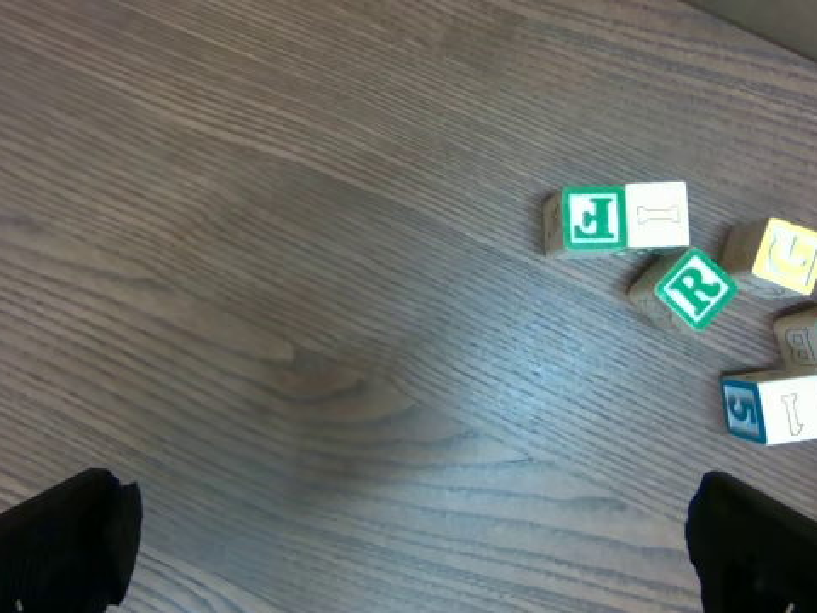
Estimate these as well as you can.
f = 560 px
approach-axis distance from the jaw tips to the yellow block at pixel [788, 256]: 0.169 m
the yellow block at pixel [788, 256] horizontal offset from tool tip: 0.185 m right
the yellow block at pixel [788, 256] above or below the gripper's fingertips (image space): above
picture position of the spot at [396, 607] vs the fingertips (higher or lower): lower
